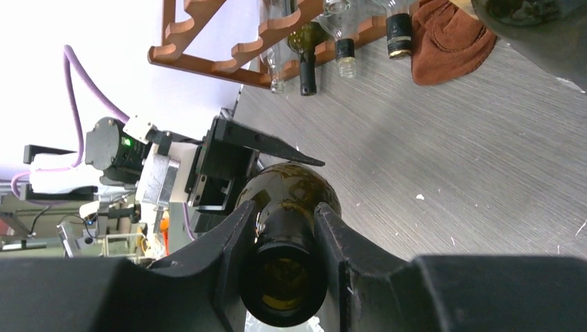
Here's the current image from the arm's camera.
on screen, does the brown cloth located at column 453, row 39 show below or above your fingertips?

above

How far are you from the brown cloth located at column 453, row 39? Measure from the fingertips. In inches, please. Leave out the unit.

11.7

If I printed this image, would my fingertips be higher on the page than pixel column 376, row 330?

yes

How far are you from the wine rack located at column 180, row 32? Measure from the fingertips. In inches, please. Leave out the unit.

15.6

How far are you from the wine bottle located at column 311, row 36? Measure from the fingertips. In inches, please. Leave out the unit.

17.3

